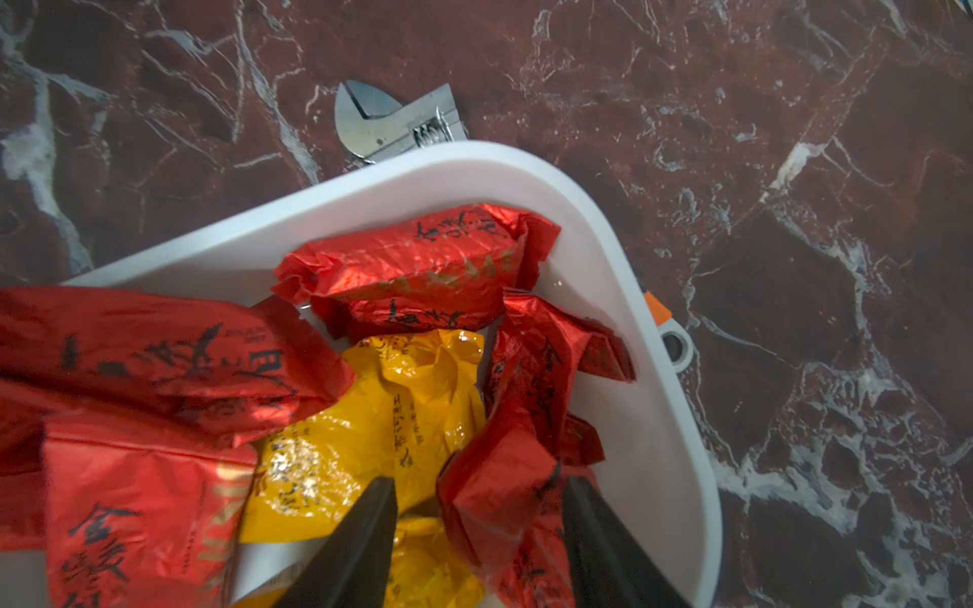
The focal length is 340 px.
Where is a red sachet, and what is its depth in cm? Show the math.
Position in the image: (420, 275)
Endpoints: (311, 305), (550, 248)
Apparent size = sqrt((550 - 311)^2 + (305 - 248)^2) = 246 px
Actual size: about 8.7 cm
Depth = focal length * actual size / apparent size = 340 * 8.7 / 246 = 12.0 cm
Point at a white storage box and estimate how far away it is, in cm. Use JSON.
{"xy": [657, 482], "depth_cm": 11.8}
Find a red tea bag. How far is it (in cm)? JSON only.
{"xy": [234, 370], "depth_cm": 9.8}
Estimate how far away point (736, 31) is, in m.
0.195
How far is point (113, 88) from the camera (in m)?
0.156
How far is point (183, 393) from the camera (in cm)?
9.5
